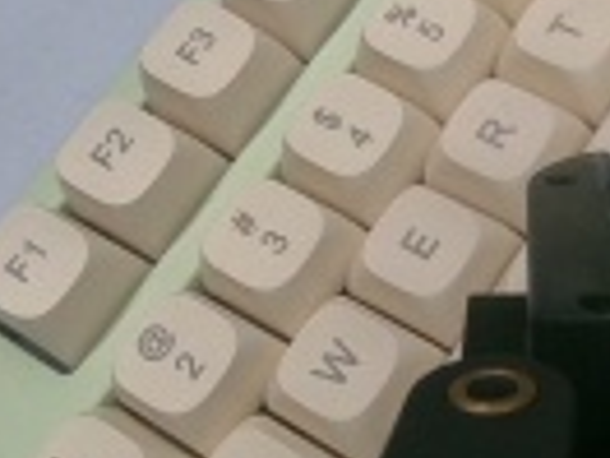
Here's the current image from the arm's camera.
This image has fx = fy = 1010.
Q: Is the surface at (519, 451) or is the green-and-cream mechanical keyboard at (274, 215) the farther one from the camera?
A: The green-and-cream mechanical keyboard at (274, 215).
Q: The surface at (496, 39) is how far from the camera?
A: Around 14.4 centimetres.
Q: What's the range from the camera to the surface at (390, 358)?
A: Around 12.6 centimetres.
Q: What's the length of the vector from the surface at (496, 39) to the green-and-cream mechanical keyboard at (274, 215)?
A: Around 4.0 centimetres.
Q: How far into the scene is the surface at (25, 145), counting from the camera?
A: Around 22.1 centimetres.
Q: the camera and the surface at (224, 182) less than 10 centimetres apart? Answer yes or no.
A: No.
